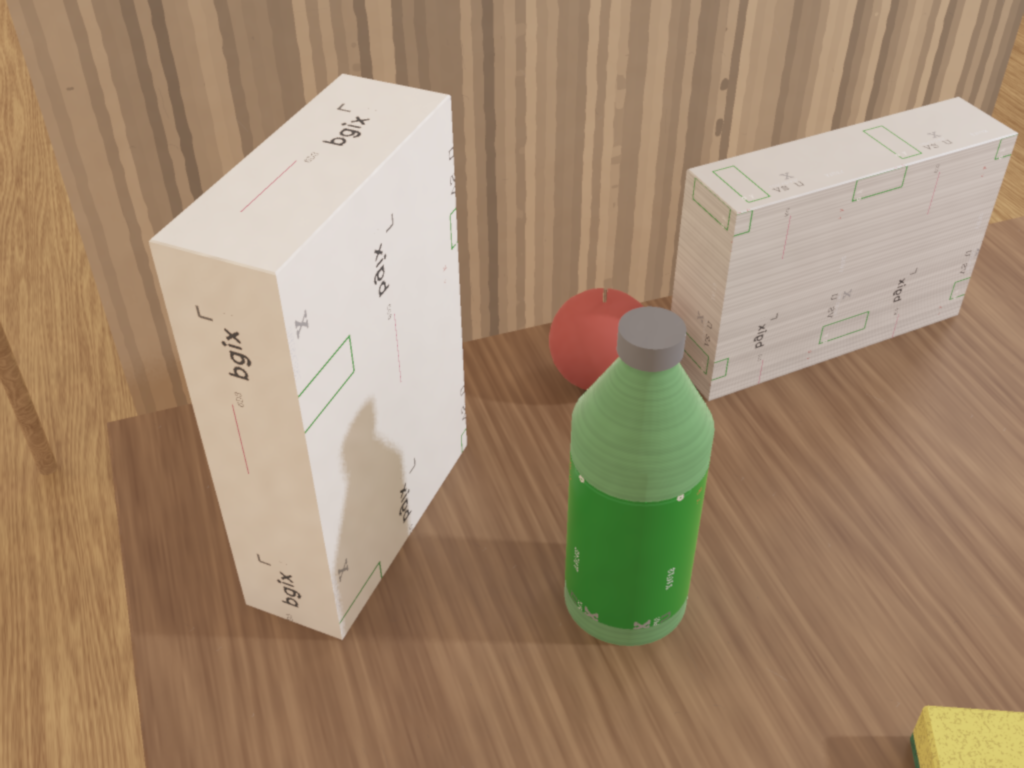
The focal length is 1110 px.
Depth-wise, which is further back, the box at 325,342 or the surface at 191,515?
The surface at 191,515
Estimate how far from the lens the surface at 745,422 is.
Approximately 72.3 centimeters
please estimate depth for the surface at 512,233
Approximately 110.8 centimeters
